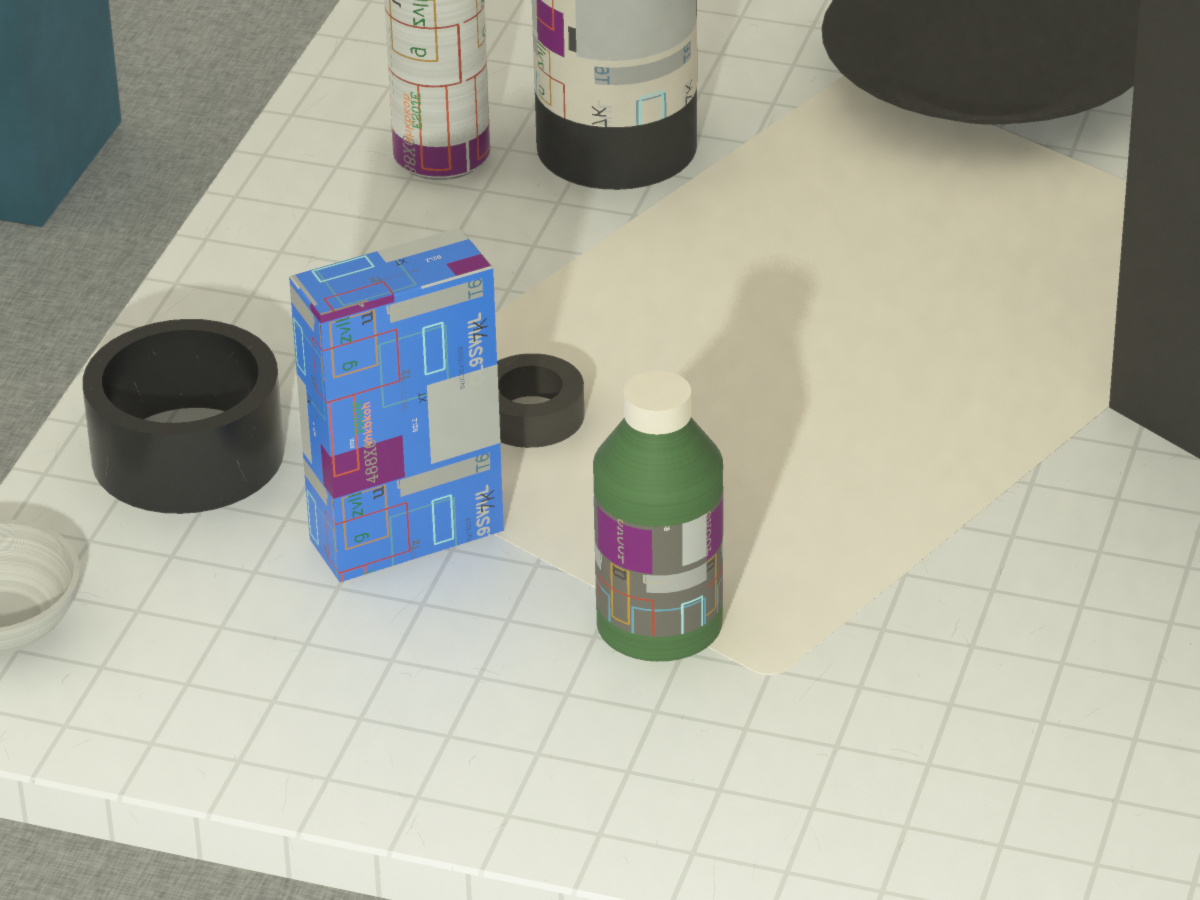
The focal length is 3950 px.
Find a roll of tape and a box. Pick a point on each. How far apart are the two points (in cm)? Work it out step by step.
Roll of tape: at (191, 449), depth ≈ 188.3 cm
Box: at (398, 402), depth ≈ 181.5 cm
Difference in the image plane ≈ 10.5 cm
Depth difference = 188.3 − 181.5 = 6.8 cm
Straight-line distance = √(difference in the image plane² + depth difference²) = √(10.5² + 6.8²) = 12.5 cm
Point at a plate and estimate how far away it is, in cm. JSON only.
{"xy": [986, 55], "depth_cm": 221.6}
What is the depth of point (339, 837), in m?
1.723
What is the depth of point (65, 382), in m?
3.502
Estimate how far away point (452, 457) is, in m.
1.848
